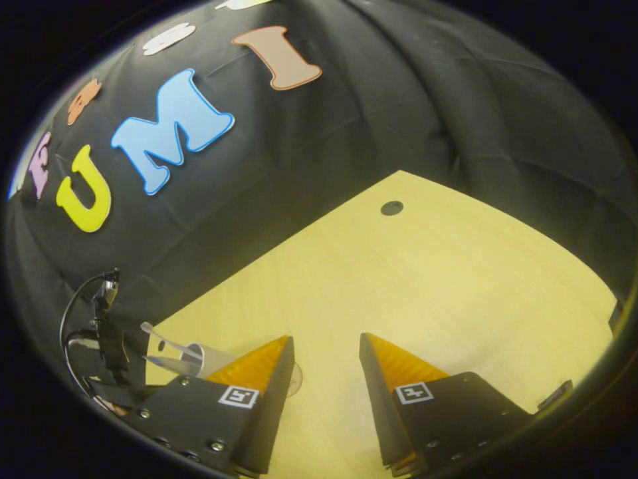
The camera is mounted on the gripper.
farther object (the spot at (401,138) | the spot at (278,330)) ... The spot at (401,138).
the spot at (479,195) to the spot at (129,233) straight line ... 122.2 cm.
the spot at (479,195) camera distance ... 61.5 cm.
